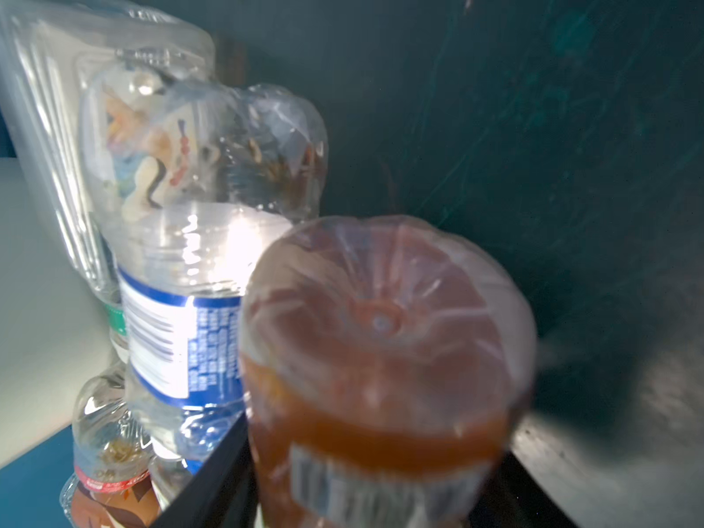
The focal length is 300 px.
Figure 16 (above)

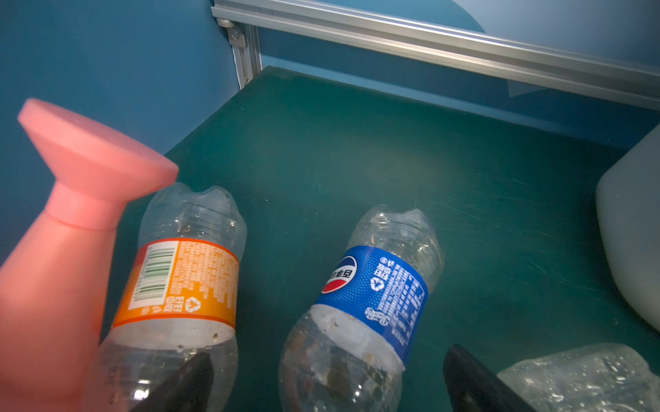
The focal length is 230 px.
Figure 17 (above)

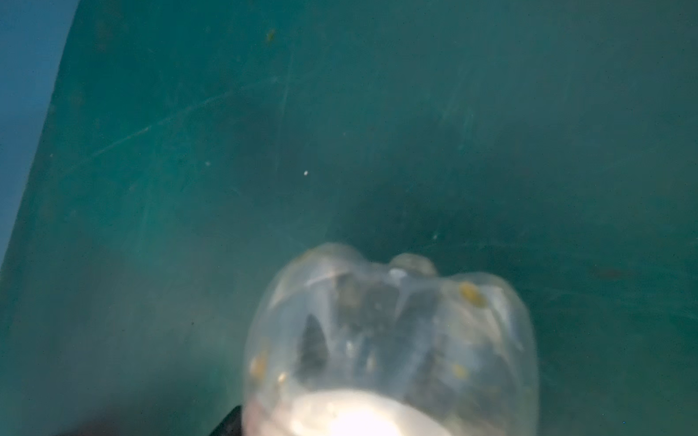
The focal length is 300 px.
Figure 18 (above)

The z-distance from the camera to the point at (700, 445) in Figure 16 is 7.3 cm.
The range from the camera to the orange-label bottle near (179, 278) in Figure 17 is 11.2 cm.
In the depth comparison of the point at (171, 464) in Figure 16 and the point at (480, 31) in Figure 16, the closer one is the point at (480, 31) in Figure 16.
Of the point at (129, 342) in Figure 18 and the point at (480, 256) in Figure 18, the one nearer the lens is the point at (480, 256) in Figure 18.
